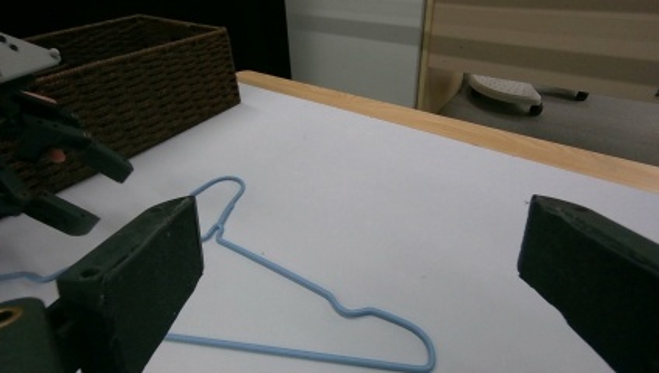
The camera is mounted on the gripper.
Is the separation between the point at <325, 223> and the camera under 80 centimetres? Yes
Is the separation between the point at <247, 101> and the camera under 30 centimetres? No
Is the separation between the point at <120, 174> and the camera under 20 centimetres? No
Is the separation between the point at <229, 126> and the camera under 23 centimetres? No
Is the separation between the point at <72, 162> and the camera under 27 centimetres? No
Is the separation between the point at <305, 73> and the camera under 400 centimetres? Yes
